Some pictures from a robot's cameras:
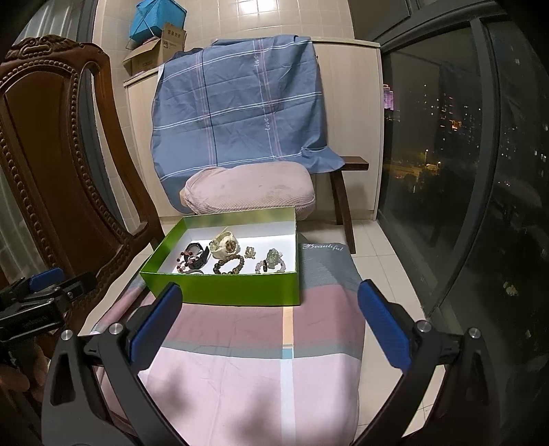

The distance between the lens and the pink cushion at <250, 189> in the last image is 0.555 meters.
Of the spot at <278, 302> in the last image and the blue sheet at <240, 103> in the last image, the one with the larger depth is the blue sheet at <240, 103> in the last image.
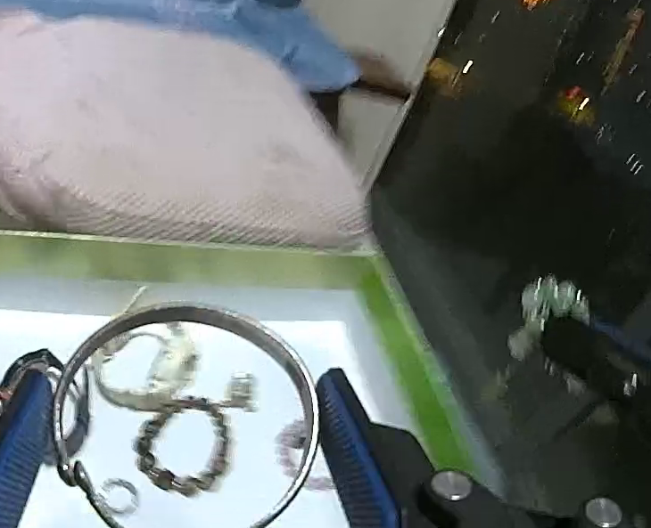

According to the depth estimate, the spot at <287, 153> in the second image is 0.458 meters from the camera.
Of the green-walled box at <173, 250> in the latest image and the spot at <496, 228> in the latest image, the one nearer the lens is the green-walled box at <173, 250> in the latest image.
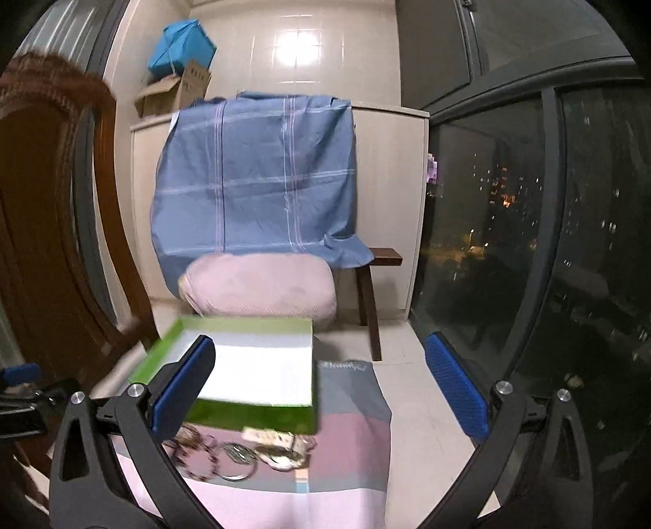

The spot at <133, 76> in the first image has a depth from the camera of 0.905 meters.
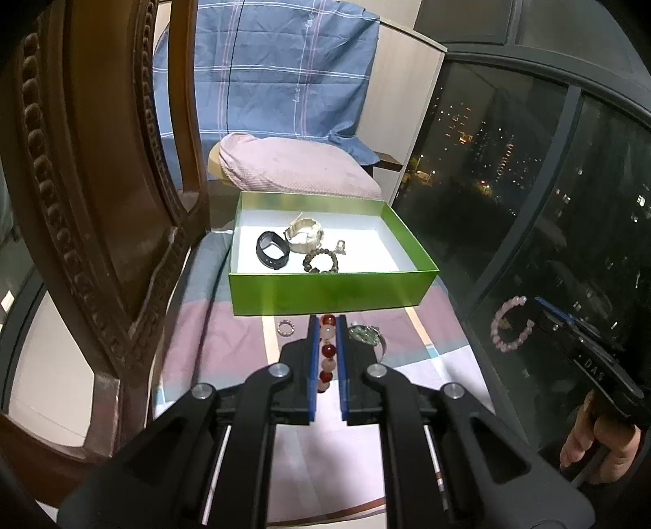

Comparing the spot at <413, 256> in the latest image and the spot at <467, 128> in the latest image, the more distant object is the spot at <467, 128> in the latest image.
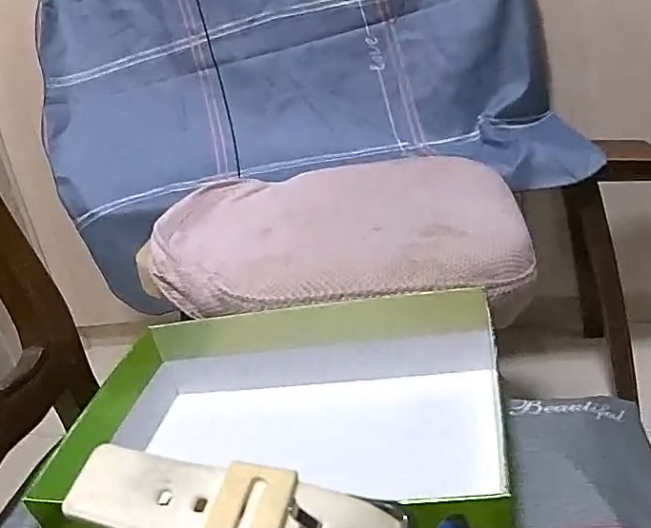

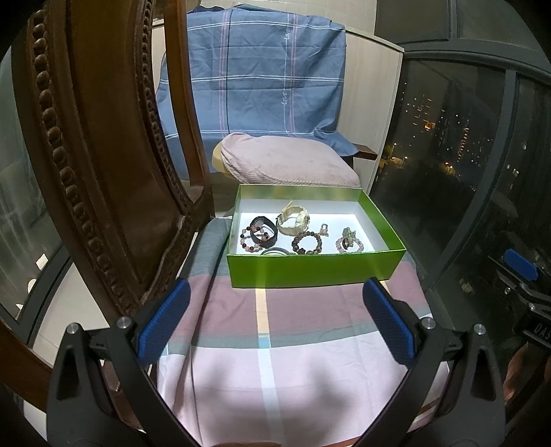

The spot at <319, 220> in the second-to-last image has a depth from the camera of 0.597 meters.
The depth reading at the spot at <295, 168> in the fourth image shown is 0.496 meters.
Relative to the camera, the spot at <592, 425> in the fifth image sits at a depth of 0.355 meters.
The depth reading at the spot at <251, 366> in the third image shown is 0.416 meters.
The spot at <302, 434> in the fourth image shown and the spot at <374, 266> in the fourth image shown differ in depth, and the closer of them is the spot at <302, 434> in the fourth image shown.
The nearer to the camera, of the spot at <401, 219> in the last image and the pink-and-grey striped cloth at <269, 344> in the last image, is the pink-and-grey striped cloth at <269, 344> in the last image.
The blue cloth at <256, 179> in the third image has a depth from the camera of 1.031 meters.
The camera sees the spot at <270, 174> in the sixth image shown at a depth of 0.471 meters.
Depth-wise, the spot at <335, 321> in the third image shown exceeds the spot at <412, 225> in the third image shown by 0.179 meters.
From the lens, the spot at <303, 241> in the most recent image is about 0.400 meters away.
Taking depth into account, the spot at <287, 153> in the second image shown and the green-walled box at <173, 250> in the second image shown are 0.167 meters apart.
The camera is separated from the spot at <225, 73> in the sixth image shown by 0.817 meters.
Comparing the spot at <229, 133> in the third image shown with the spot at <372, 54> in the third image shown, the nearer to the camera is the spot at <229, 133> in the third image shown.
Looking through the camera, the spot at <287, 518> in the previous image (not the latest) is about 0.093 meters away.
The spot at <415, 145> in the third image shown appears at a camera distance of 1.023 meters.
